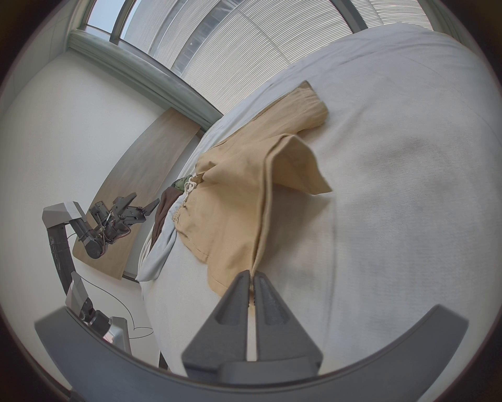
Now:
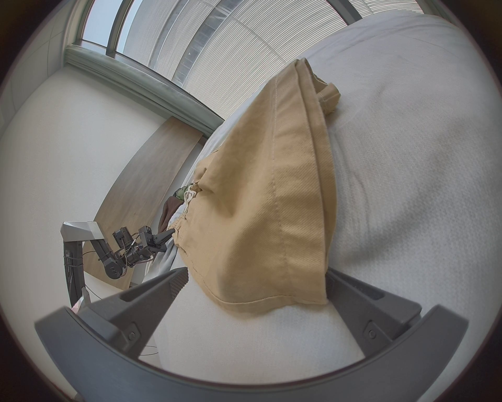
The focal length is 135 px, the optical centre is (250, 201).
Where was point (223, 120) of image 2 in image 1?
[221, 115]
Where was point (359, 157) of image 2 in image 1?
[333, 164]
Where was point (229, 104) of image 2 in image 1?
[227, 97]
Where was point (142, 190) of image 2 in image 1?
[139, 180]
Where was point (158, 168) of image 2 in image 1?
[155, 159]
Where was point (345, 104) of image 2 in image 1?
[332, 120]
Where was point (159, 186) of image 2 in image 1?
[156, 177]
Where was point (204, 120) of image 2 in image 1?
[202, 113]
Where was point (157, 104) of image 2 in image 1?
[157, 94]
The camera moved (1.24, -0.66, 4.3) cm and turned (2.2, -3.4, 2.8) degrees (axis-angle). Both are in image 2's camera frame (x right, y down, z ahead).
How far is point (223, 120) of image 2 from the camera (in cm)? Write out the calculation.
Match in image 1: (221, 115)
Lens distortion: too large to triangulate
Depth by eye ≈ 116.7 cm
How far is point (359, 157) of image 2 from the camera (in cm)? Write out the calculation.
Match in image 1: (333, 164)
Lens distortion: too large to triangulate
Depth by eye ≈ 8.4 cm
